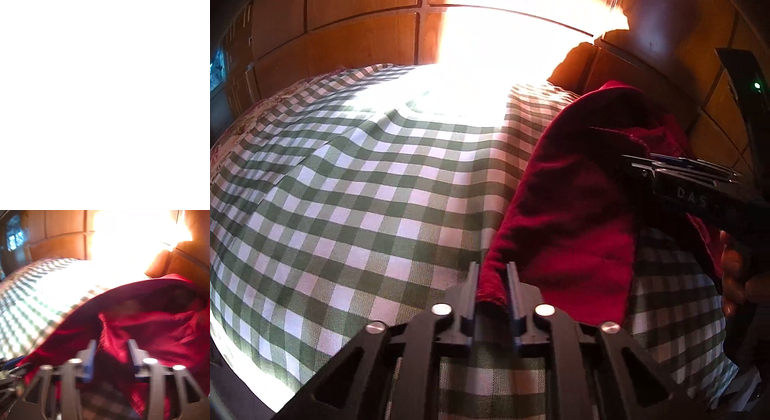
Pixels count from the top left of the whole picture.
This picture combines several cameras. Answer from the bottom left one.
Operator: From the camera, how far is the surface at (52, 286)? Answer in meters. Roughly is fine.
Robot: 0.31 m
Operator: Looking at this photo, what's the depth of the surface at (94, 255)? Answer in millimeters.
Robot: 428 mm
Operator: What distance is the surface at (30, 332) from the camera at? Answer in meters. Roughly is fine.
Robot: 0.19 m
